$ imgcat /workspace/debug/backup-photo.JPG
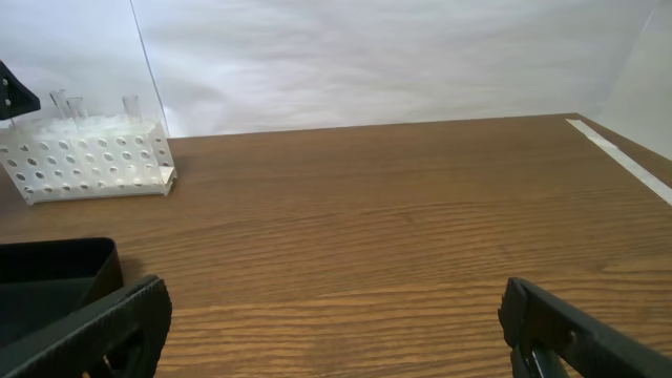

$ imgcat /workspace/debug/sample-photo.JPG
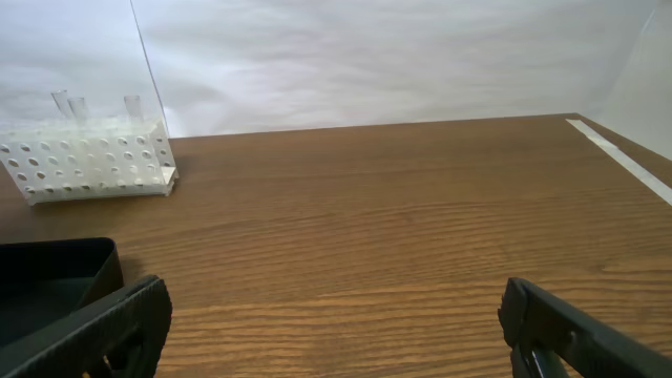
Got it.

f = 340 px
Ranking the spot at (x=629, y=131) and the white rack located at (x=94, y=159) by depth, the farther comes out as the spot at (x=629, y=131).
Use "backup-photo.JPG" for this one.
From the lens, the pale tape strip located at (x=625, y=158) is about 518 millimetres away.
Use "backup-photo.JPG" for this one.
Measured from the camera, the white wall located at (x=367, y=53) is 566 millimetres away.
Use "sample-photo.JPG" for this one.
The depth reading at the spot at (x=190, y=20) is 514 millimetres.
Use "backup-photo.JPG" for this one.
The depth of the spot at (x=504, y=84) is 620 millimetres.
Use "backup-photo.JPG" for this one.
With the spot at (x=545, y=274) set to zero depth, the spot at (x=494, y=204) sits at 98 millimetres.
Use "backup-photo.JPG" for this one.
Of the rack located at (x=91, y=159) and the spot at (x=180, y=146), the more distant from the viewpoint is the spot at (x=180, y=146).
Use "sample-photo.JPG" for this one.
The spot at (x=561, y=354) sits 68 millimetres from the camera.
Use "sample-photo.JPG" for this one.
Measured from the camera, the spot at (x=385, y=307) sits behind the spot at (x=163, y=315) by 207 millimetres.
